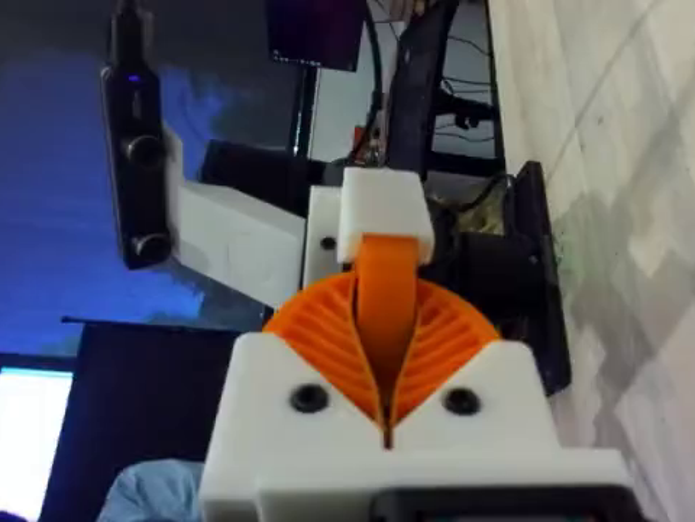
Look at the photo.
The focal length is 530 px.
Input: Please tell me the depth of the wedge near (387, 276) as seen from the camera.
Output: The wedge near (387, 276) sits about 6.8 inches away.
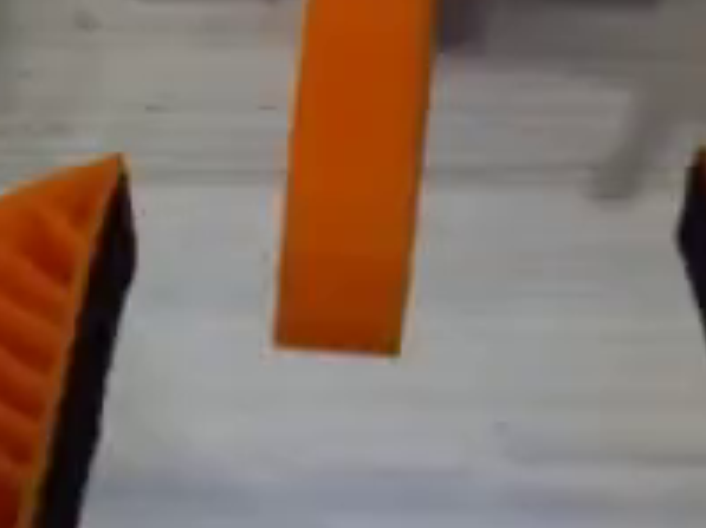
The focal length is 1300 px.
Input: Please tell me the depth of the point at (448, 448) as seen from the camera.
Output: The point at (448, 448) sits about 13.5 inches away.
